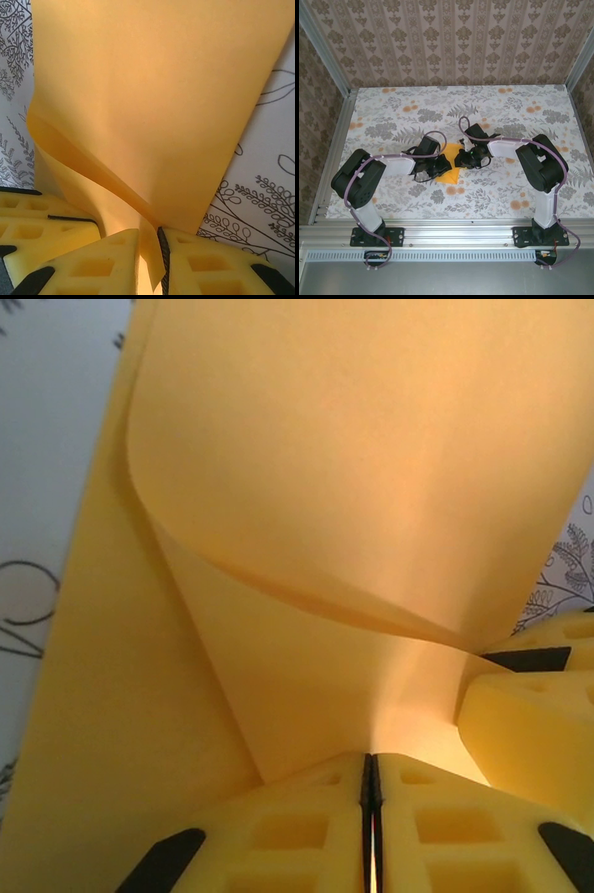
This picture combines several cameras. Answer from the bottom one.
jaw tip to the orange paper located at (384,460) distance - 0.059 meters
